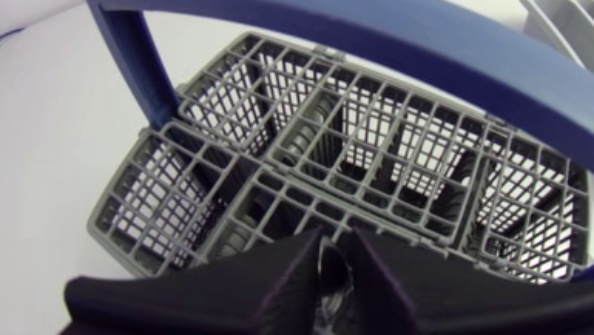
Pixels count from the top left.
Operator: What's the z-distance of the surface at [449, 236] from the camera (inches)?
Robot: 5.1 inches
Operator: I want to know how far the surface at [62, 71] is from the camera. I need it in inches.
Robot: 15.7 inches
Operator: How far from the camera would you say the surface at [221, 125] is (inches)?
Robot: 6.8 inches
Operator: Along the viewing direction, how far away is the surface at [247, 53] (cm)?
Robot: 19.3 centimetres
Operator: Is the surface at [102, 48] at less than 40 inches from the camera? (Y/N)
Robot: Y
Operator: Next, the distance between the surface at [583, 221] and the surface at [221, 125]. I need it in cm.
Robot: 18.5 centimetres
